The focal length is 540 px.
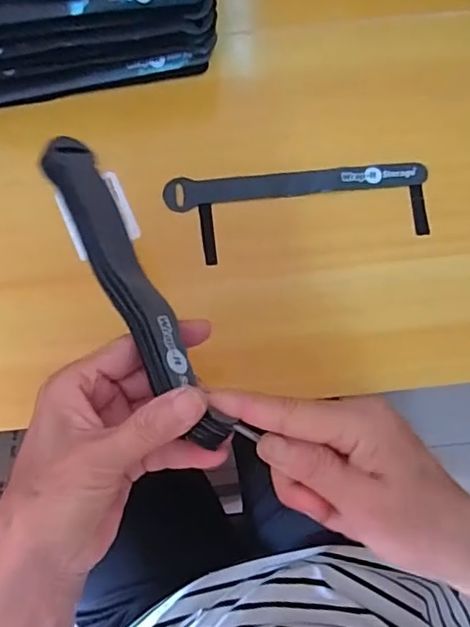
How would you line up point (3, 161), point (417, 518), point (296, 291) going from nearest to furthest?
1. point (417, 518)
2. point (296, 291)
3. point (3, 161)

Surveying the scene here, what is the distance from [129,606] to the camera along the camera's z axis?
0.458 metres

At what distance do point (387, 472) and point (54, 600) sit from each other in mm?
157

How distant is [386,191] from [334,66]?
0.386ft

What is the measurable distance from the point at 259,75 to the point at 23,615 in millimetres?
406

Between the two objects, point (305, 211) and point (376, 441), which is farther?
point (305, 211)

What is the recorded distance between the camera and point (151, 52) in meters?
0.422

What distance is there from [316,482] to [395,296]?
0.658 feet

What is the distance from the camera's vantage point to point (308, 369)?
38.1 cm

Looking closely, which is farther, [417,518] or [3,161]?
[3,161]

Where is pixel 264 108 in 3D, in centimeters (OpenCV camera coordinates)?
(2.5, -16.8, 44.6)

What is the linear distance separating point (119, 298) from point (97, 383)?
0.043 meters

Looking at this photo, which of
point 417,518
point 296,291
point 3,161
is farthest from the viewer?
point 3,161

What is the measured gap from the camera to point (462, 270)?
40.5 centimetres

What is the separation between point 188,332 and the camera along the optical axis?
27.9cm

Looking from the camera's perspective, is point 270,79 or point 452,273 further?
point 270,79

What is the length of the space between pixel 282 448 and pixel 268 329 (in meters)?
0.146

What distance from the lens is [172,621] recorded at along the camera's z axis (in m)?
0.411

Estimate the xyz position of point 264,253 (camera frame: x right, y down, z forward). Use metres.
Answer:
(0.022, -0.044, 0.398)

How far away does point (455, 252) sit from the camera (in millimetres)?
407

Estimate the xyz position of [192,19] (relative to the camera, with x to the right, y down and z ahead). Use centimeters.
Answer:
(-3.0, -21.1, 39.1)

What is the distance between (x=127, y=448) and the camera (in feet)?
0.748

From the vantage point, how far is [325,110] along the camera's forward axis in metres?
0.444
